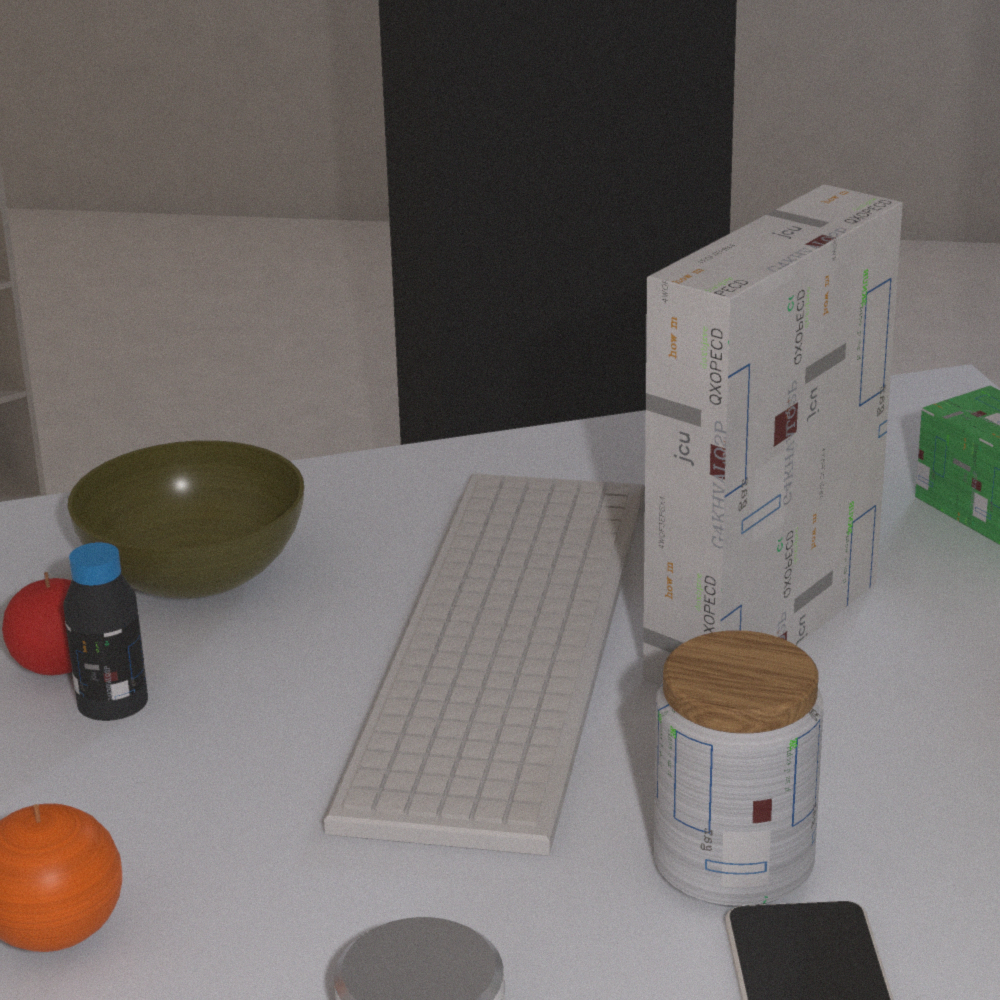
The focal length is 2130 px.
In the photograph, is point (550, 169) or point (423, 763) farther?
point (550, 169)

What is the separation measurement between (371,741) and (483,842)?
11.1cm

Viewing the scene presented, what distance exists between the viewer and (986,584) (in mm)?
1455

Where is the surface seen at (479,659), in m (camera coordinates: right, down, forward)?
(-0.013, 0.101, 1.353)

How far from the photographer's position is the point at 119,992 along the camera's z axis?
3.632ft

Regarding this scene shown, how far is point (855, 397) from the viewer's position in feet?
4.444

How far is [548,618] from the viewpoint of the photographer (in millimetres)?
1395

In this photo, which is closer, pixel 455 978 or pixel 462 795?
pixel 455 978

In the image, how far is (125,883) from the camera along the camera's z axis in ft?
3.895

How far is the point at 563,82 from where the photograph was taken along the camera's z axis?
7.522ft

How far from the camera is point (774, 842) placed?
3.716ft

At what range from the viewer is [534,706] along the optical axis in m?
1.304

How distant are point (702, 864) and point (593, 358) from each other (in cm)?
136.0

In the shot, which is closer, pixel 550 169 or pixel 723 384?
pixel 723 384

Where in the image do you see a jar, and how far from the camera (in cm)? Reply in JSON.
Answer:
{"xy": [737, 768], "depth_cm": 110.7}

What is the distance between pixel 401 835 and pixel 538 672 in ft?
0.564

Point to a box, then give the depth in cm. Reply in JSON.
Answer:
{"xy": [768, 422], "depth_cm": 127.4}

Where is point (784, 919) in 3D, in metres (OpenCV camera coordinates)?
(0.151, 0.223, 1.134)

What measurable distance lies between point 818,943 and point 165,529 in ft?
2.018
